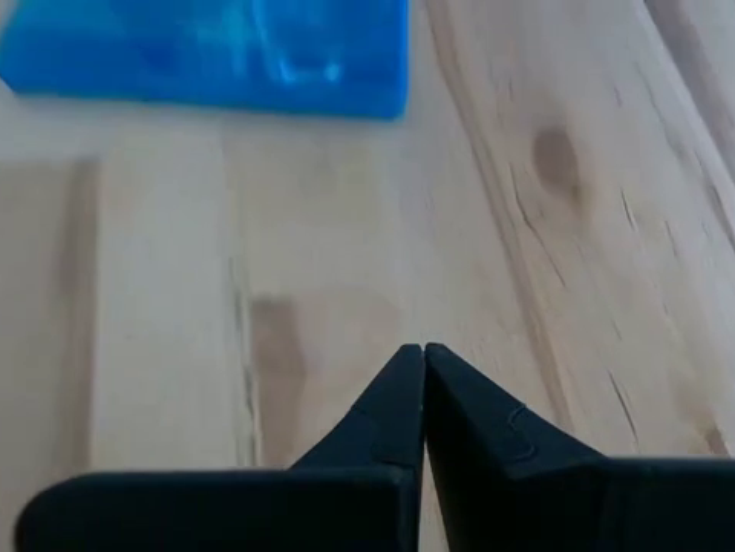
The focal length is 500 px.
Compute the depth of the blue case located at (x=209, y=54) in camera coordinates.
Roughly 16.6 cm from the viewpoint.
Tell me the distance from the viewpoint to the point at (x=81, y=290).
It's roughly 14.1 cm from the lens.
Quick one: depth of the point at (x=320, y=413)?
Approximately 13.3 cm.
